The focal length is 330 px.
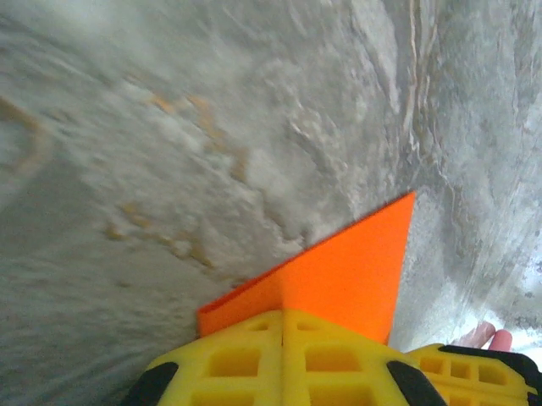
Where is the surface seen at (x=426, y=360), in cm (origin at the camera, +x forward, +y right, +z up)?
(15.7, 7.2, -7.5)

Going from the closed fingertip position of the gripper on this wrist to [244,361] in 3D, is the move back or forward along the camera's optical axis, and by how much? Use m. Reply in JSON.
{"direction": "back", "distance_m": 0.022}

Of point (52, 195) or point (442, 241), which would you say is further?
point (442, 241)

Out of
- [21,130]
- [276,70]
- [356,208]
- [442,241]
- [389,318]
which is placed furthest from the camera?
[442,241]

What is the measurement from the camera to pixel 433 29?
0.107 meters

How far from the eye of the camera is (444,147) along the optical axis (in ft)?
0.468

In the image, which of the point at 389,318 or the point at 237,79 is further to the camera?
the point at 389,318

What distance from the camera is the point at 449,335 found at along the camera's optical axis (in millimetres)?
269

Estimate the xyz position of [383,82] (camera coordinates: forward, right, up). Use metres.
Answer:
(0.096, 0.031, 0.035)

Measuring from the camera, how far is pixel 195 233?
0.065m

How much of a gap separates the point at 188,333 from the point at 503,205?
0.930ft

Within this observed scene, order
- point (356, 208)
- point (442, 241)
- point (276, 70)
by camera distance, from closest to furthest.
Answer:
1. point (276, 70)
2. point (356, 208)
3. point (442, 241)

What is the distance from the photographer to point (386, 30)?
90 millimetres

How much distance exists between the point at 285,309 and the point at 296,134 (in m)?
0.047

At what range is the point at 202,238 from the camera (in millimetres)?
67

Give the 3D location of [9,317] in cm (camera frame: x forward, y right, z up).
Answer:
(4.7, -3.8, -1.6)

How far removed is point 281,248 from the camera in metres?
0.085

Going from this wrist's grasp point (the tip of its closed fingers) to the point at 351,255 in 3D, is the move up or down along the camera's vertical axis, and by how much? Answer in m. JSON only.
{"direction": "up", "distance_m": 0.018}

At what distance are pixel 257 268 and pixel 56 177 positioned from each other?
0.157 ft

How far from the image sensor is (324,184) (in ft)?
0.296

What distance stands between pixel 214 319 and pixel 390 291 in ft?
0.315

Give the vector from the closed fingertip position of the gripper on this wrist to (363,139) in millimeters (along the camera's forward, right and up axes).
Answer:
(4, 25, 54)

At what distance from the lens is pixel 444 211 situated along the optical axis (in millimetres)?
168

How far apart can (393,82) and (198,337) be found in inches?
3.48

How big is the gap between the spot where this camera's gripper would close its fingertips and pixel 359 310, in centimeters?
4.9

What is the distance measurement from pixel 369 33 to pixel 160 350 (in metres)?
0.090

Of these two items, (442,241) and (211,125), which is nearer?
(211,125)
